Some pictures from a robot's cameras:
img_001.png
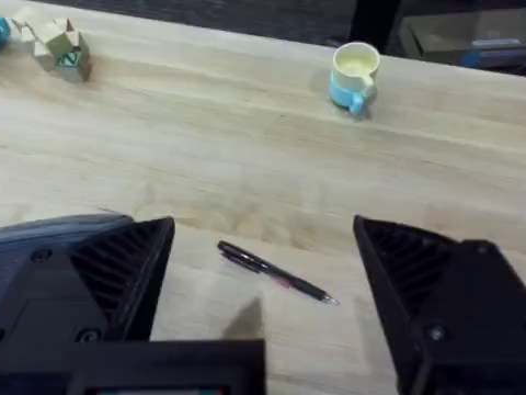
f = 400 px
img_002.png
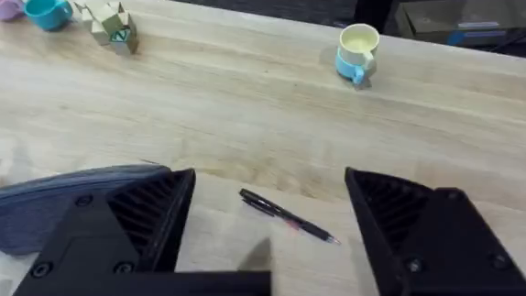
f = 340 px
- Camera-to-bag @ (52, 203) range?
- 14.7 in
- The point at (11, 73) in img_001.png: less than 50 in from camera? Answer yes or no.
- Yes
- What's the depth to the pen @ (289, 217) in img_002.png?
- 17.0 in
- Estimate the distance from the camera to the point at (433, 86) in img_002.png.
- 20.7 in
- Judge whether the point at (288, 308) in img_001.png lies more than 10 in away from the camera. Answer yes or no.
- Yes
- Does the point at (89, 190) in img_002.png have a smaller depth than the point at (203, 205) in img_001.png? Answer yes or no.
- Yes
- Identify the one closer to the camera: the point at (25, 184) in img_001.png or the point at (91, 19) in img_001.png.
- The point at (25, 184) in img_001.png
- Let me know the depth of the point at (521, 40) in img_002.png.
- 65.7 in
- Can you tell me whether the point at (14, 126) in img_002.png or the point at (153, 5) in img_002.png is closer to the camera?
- The point at (14, 126) in img_002.png
